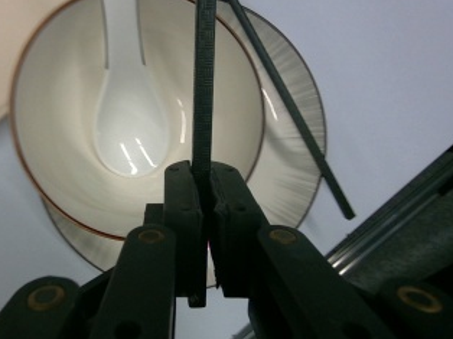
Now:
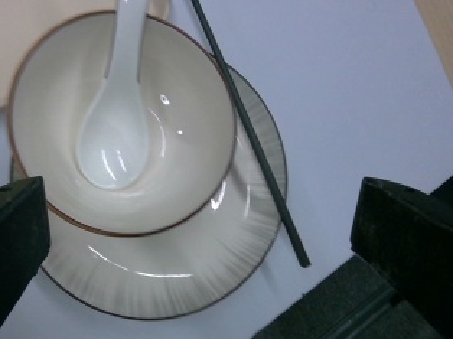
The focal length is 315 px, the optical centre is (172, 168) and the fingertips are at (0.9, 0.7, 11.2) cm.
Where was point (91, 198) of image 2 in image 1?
[116, 188]
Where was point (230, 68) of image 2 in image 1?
[247, 11]
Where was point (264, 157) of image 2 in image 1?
[295, 108]
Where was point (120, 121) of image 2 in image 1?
[134, 104]
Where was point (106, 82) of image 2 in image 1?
[108, 71]
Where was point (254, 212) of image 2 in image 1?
[291, 168]
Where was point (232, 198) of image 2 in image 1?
[269, 158]
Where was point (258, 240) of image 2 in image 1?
[299, 198]
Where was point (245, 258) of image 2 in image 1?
[287, 218]
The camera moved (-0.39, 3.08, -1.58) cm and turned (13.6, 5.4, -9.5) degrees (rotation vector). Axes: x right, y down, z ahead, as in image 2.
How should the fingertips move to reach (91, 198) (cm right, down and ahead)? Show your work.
In image 1: (116, 188)
Lens distortion: small
Corrected for the turn = (116, 188) rotated by (-13.6, -5.4, 9.5) degrees = (73, 254)
Shift in y = 254 - 198 = 56 px
Pixels from centre = 254 - 168 = 86 px
Depth = (focal length * move down - pixels from centre * move ahead) / shift = (315 * 3.08 - 86 * (-1.58)) / 56 = (970.2 - (-135.88)) / 56 = 1106.08 / 56 = 19.8 cm
Right of the camera = (x - centre x) * depth / focal length = (91 - 172) * 19.8 / 315 = -5.1 cm
Down from the camera = (y - centre y) * depth / focal length = (198 - 168) * 19.8 / 315 = 1.9 cm
From the fingertips = (right, down, depth) - fingertips = (-5.1, 1.9, 19.8) - (0.9, 0.7, 11.2) = (-6.0, 1.2, 8.6) cm
Would closing now pinch that exact spot? no
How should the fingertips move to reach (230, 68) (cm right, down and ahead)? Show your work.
In image 1: (247, 11)
Lens distortion: small
Corrected for the turn = (247, 11) rotated by (-13.6, -5.4, 9.5) degrees = (228, 108)
Shift in y = 108 - 68 = 40 px
Pixels from centre = 108 - 168 = -60 px
Depth = (focal length * move down - pixels from centre * move ahead) / shift = (315 * 3.08 - (-60) * (-1.58)) / 40 = (970.2 - 94.8) / 40 = 875.4 / 40 = 21.9 cm
Right of the camera = (x - centre x) * depth / focal length = (230 - 172) * 21.9 / 315 = 4.0 cm
Down from the camera = (y - centre y) * depth / focal length = (68 - 168) * 21.9 / 315 = -7.0 cm
From the fingertips = (right, down, depth) - fingertips = (4.0, -7.0, 21.9) - (0.9, 0.7, 11.2) = (3.1, -7.7, 10.7) cm
Would closing now pinch that exact spot? no
